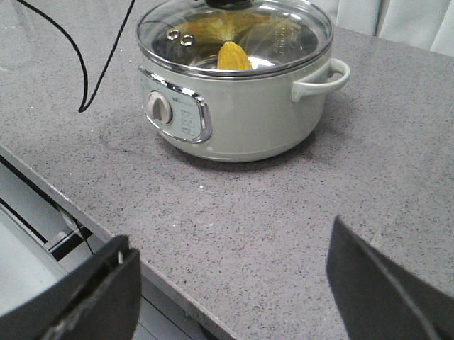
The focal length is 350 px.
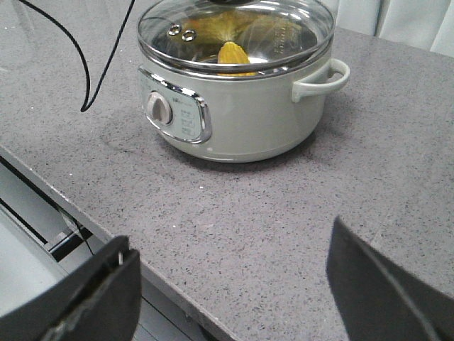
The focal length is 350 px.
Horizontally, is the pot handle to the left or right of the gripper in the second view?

right

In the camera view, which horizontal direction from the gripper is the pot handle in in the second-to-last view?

right

